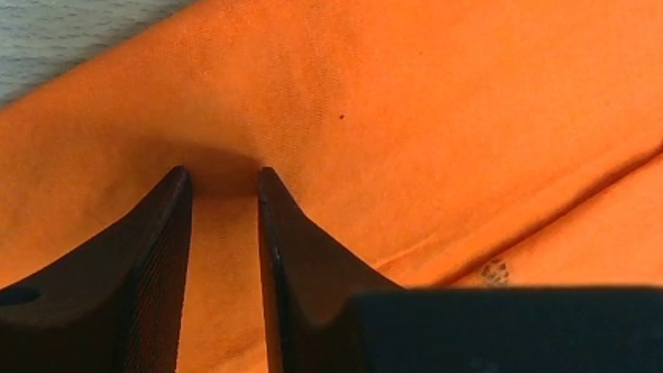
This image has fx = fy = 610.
Is the orange cloth at [493, 71] rightward of where the gripper currently is?
Answer: yep
How far does the TCP still need to travel forward to reach the level of the orange cloth at [493, 71]?
Answer: approx. 2.6 centimeters
